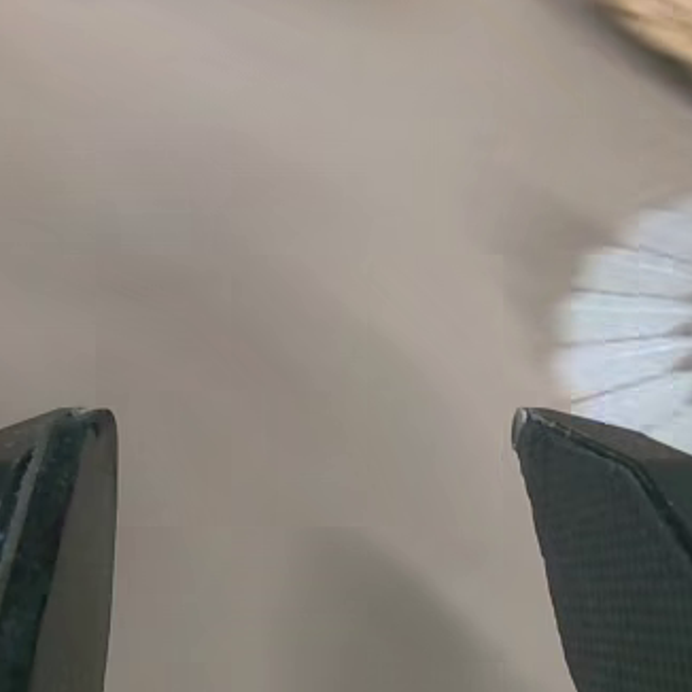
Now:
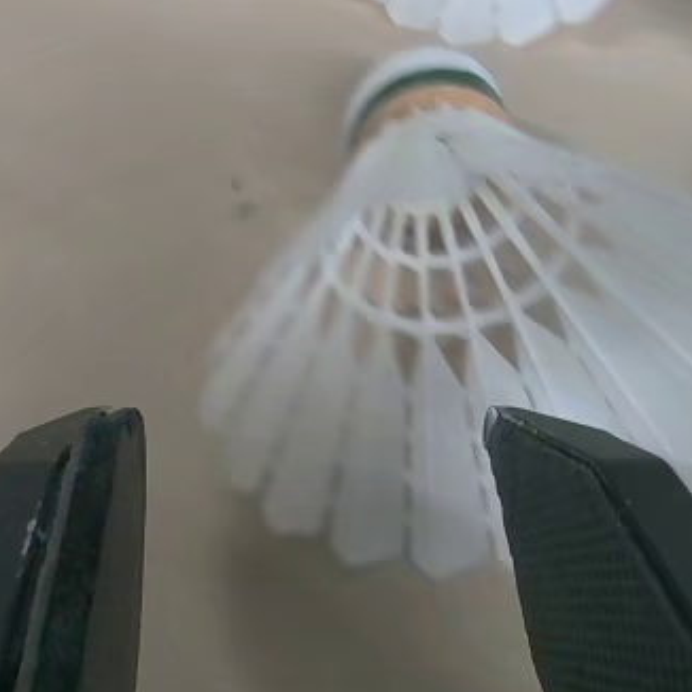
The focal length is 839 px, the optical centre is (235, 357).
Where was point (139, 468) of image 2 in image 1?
on the gripper
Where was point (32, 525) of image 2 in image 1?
on the gripper
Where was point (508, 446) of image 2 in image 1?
on the gripper
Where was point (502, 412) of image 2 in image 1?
on the gripper
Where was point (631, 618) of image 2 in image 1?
on the gripper
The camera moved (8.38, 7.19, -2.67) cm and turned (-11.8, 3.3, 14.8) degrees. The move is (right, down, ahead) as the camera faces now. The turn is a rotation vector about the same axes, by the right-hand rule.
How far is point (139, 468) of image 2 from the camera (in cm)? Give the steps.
In image 1: it moves with the camera, so can't triangulate
Depth ~ 10.0 cm
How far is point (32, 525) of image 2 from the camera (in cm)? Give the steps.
In image 1: it moves with the camera, so can't triangulate
Depth ~ 6.8 cm
